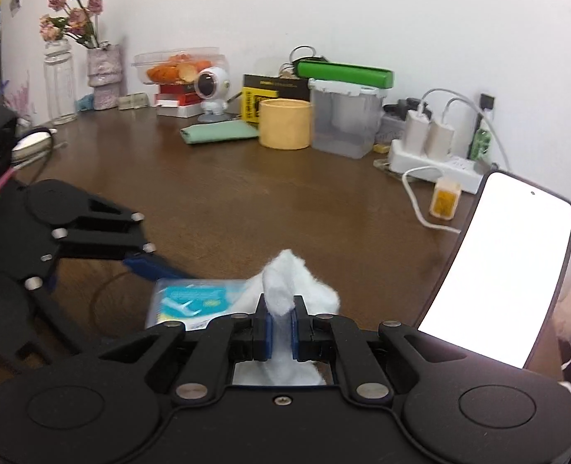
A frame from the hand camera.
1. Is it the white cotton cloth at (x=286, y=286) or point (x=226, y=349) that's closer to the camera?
point (x=226, y=349)
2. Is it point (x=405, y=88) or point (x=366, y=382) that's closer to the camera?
point (x=366, y=382)
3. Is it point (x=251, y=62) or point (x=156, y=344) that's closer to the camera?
point (x=156, y=344)
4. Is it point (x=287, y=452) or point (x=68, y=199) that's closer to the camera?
point (x=287, y=452)
